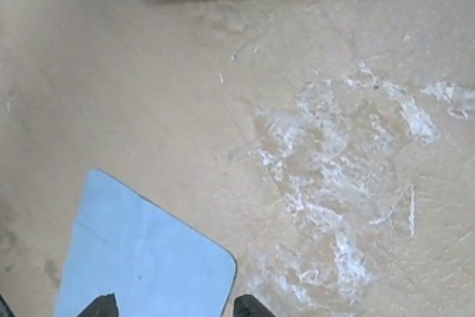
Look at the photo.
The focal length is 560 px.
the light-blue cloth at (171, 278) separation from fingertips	7.6 inches
